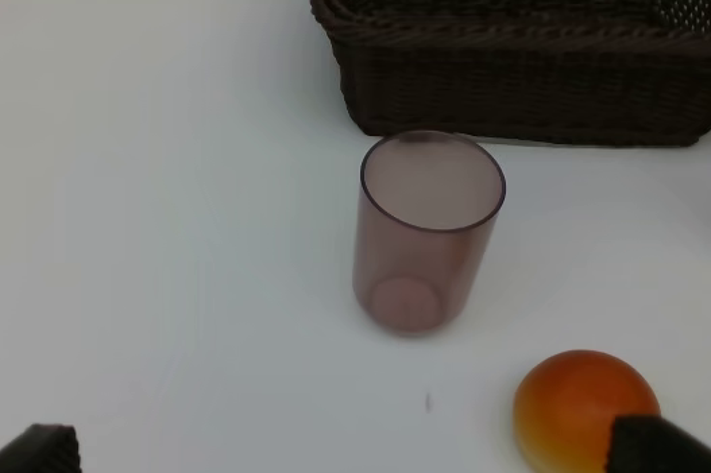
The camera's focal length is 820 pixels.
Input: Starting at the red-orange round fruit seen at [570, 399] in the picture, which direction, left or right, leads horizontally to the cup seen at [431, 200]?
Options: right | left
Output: left
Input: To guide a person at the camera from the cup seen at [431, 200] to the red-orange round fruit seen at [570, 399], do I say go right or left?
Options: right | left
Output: right
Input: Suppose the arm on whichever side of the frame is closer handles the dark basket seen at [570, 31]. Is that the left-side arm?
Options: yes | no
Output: no
